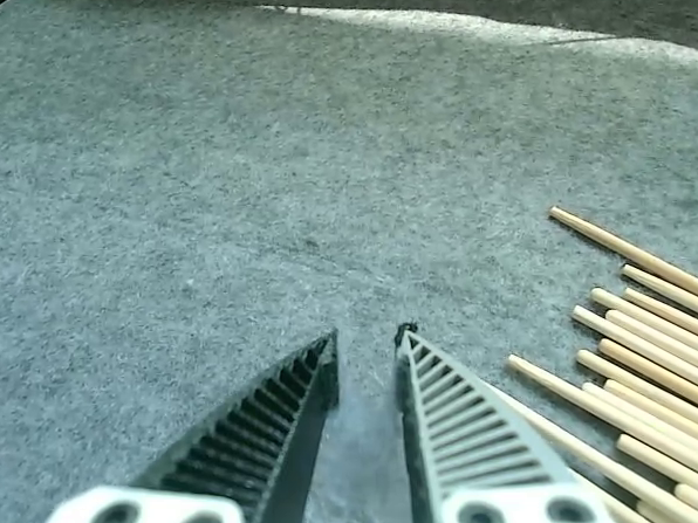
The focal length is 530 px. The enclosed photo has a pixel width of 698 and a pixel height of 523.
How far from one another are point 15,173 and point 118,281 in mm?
114

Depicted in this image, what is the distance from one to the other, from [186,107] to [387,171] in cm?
13.8

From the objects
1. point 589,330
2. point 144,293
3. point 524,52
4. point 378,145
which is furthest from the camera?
point 524,52

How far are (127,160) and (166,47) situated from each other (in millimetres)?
112

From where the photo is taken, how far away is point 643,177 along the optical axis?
10.00 inches

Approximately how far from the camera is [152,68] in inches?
13.96

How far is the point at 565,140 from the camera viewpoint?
0.274 metres

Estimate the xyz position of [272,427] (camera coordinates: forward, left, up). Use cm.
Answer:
(10.2, 1.5, -3.2)

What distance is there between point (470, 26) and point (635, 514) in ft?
0.954

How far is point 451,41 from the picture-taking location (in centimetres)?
33.5

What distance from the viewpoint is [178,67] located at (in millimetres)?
353

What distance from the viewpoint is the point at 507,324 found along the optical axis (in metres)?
0.216

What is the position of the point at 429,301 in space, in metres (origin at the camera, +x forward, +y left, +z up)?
(0.227, -0.035, -0.017)

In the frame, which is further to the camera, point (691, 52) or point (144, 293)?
point (691, 52)

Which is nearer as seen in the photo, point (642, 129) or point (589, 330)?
point (589, 330)

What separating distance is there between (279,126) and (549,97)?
15.3 centimetres

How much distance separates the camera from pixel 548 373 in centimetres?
19.7

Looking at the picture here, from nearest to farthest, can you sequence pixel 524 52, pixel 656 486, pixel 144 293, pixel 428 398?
pixel 428 398
pixel 656 486
pixel 144 293
pixel 524 52

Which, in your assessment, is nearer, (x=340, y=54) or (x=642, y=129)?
(x=642, y=129)

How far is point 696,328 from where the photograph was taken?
0.203 meters

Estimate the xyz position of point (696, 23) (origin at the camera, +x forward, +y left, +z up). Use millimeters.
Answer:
(319, -211, 144)

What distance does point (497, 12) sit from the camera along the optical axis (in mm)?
349

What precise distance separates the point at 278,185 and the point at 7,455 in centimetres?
16.7
